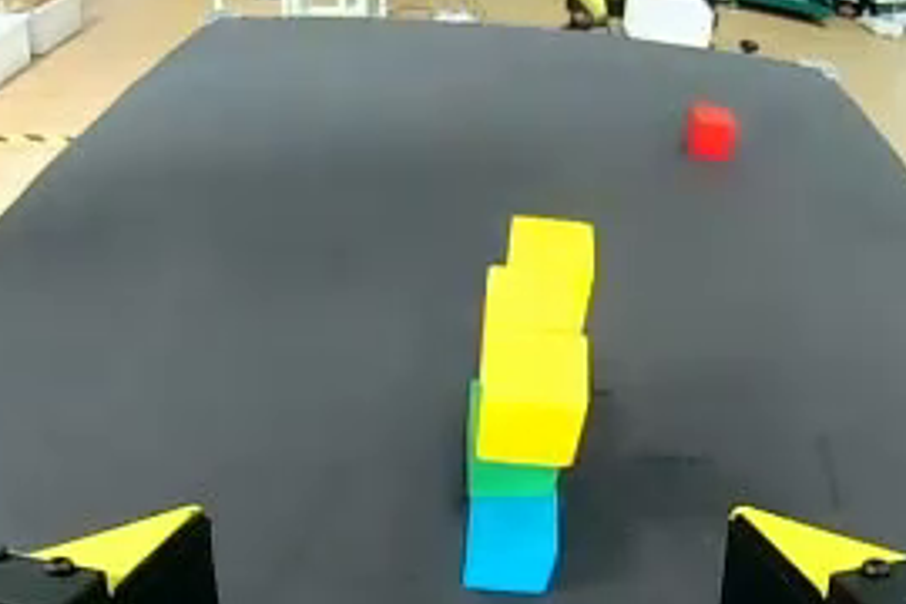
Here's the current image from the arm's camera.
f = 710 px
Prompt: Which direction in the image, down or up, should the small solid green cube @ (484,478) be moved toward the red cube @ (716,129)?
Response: Up

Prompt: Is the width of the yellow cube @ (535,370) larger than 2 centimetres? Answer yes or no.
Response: Yes

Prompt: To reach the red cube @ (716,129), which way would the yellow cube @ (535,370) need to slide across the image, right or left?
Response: Right

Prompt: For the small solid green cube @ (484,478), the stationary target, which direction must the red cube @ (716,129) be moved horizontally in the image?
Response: Left

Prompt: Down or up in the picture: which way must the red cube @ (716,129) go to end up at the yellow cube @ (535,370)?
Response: Down

